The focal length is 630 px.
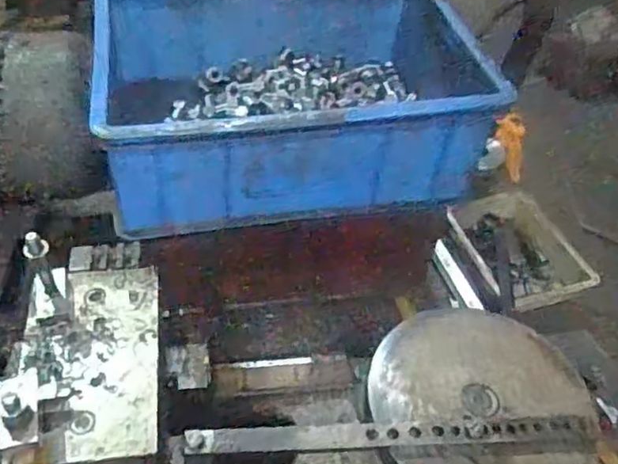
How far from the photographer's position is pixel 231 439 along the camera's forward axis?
51.8 cm

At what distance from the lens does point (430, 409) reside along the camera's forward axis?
55.5 centimetres

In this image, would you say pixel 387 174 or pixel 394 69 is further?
pixel 394 69

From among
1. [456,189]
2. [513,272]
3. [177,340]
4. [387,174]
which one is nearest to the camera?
[177,340]

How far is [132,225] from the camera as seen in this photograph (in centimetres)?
62.8

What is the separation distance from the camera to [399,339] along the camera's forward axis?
58.8 centimetres

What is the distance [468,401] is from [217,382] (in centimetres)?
22.2

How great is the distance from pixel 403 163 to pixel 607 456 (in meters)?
0.37

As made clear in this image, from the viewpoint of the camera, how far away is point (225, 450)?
514 mm

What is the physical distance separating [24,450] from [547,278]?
0.66m

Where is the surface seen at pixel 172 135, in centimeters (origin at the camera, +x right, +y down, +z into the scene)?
(-13.2, -9.4, 59.8)

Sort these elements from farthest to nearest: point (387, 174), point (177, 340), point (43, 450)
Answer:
point (387, 174)
point (177, 340)
point (43, 450)

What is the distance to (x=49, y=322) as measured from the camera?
52.0cm

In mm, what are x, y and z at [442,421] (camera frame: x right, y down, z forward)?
(110, 157, 536)

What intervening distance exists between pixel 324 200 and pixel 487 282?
25.1 cm

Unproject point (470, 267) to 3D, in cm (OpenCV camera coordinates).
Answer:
(20.7, 4.5, 83.7)

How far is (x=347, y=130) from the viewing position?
61.9cm

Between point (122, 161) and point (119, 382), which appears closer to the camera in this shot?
point (119, 382)

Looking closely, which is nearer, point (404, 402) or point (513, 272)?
point (404, 402)

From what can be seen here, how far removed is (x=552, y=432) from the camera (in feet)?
1.79

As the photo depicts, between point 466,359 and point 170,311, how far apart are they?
0.28 m

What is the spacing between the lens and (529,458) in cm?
53.3

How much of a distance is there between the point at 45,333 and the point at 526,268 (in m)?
0.61
